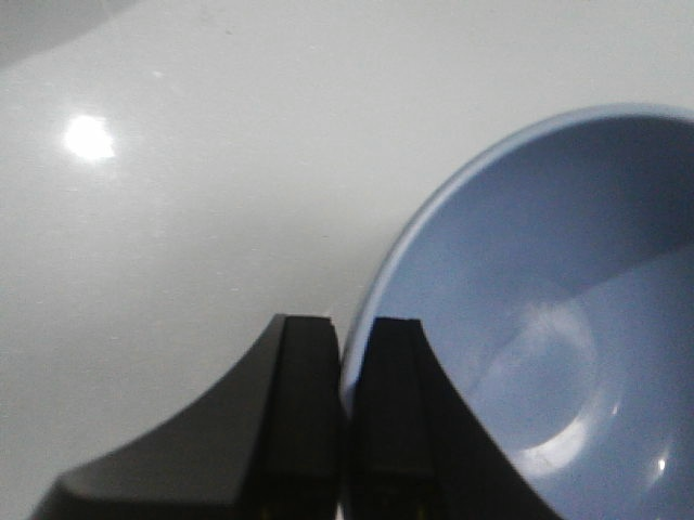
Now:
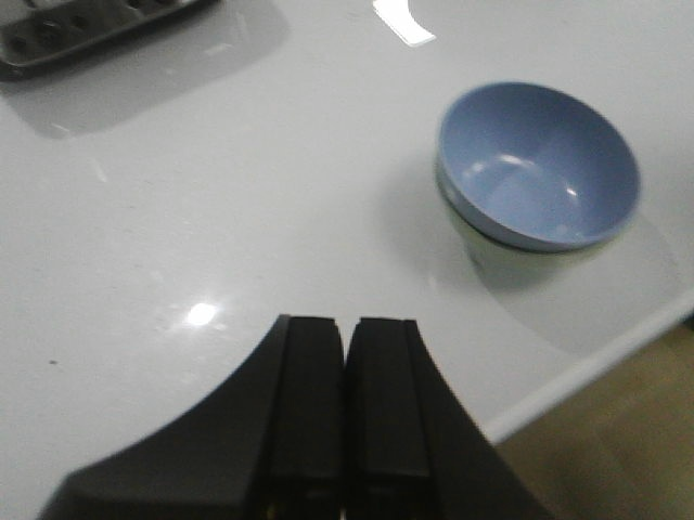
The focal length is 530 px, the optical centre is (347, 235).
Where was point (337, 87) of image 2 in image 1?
[241, 82]
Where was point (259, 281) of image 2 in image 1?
hidden
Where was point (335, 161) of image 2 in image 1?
[240, 237]
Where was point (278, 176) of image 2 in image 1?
[148, 262]
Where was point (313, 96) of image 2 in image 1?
[202, 100]
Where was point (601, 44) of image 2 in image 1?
[637, 34]
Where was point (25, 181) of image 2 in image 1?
out of view
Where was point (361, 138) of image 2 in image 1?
[280, 191]
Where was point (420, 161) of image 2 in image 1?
[368, 242]
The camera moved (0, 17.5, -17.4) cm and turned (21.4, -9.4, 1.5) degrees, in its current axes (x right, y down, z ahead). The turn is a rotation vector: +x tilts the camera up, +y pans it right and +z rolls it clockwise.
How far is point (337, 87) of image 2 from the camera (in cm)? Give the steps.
Match in image 1: (241, 82)
Lens distortion: small
With the camera's turn undone = (241, 82) rotated by (-21.4, 9.4, -1.5) degrees = (331, 287)
Disparity in y = 287 − 87 = 200 px
Pixels from centre = 287 − 235 = 52 px
Depth = (focal length × move down − pixels from centre × move ahead) / disparity = (530 × 17.5 − 52 × (-17.4)) / 200 = (9275 − (-904.8)) / 200 = 10179.8 / 200 = 50.9 cm
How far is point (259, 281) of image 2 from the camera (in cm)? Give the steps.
Match in image 1: hidden, so can't triangulate
Depth ≈ 39.8 cm
